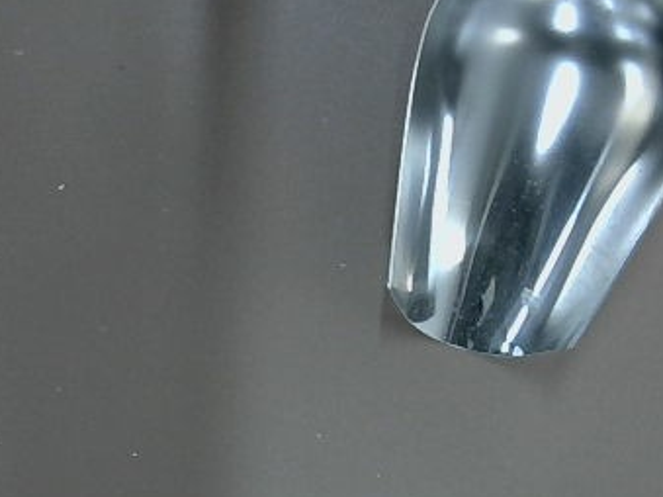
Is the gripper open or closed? This cannot be determined, as no pair of gripper jaws is clearly visible in the photo.
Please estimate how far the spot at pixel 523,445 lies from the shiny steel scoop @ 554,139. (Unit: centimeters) 11.1cm
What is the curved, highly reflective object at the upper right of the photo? A shiny, scoop-like metal object
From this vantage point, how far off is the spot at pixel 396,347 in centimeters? 33.5cm
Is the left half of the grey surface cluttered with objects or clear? Clear, apart from tiny specks
